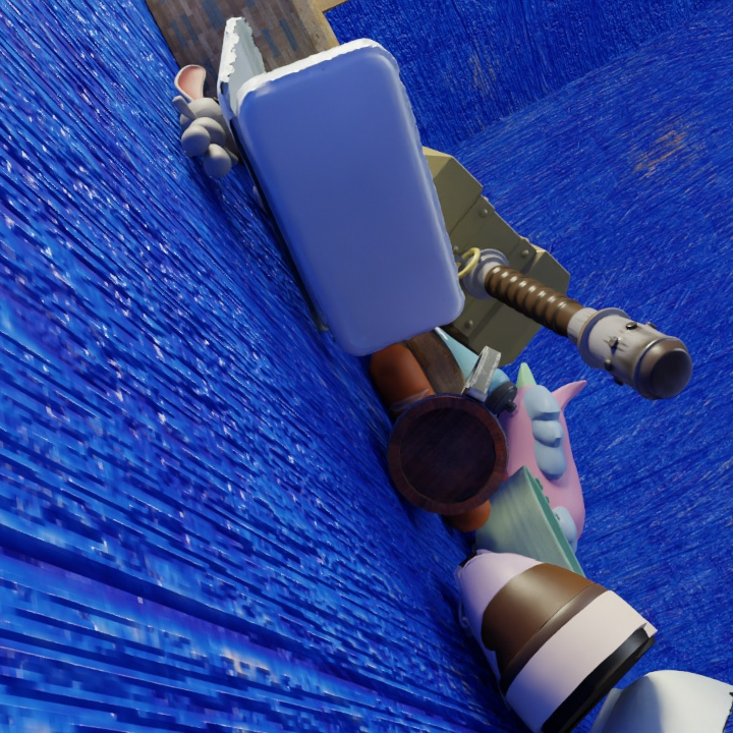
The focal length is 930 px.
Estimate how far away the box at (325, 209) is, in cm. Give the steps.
Edges: (240, 19), (370, 354)
True size ≈ 22.4 cm
Apparent size = √((370 - 240)² + (354 - 19)²) = 359 px
Depth = focal length × true size / apparent size = 930 × 22.4 / 359 = 58.0 cm
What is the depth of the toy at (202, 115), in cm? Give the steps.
Edges: (179, 69), (222, 178)
True size ≈ 6.8 cm
Apparent size = √((222 - 179)² + (178 - 69)²) = 117 px
Depth = focal length × true size / apparent size = 930 × 6.8 / 117 = 54.1 cm
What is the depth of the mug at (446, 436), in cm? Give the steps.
Edges: (391, 346), (473, 510)
True size ≈ 13.2 cm
Apparent size = √((473 - 391)² + (510 - 346)²) = 183 px
Depth = focal length × true size / apparent size = 930 × 13.2 / 183 = 67.1 cm
